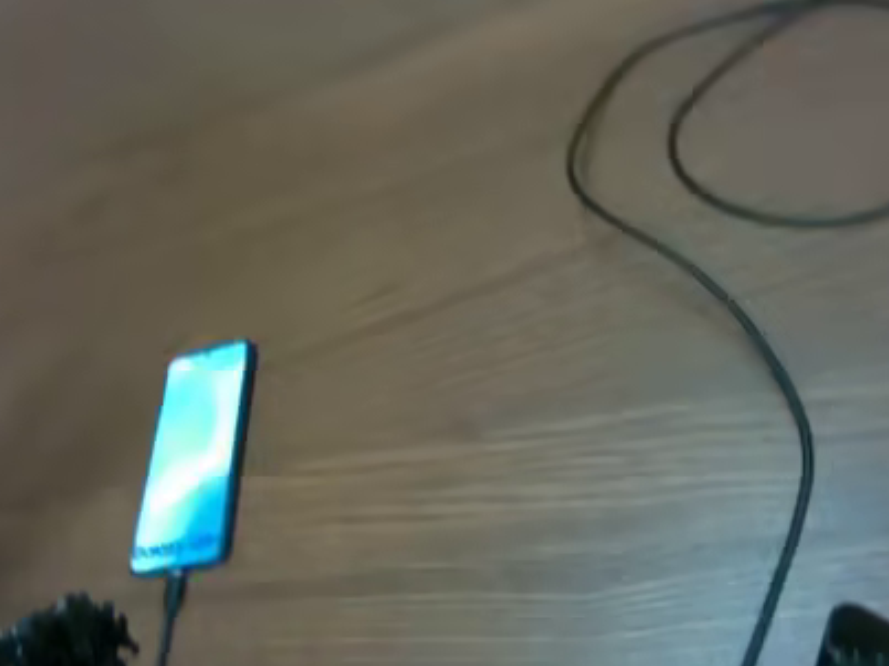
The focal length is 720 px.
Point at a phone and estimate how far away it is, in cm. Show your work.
Location: (204, 415)
Edge pixels: (178, 570), (215, 346)
Size in pixels = √((215 − 178)² + (570 − 346)²) = 227 px
Physical size ≈ 15.9 cm
Distance = focal length × physical size ÷ size in pixels = 720 × 15.9 ÷ 227 = 50.4 cm
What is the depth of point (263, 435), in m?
0.470
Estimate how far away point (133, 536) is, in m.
0.473
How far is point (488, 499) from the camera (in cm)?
38.4
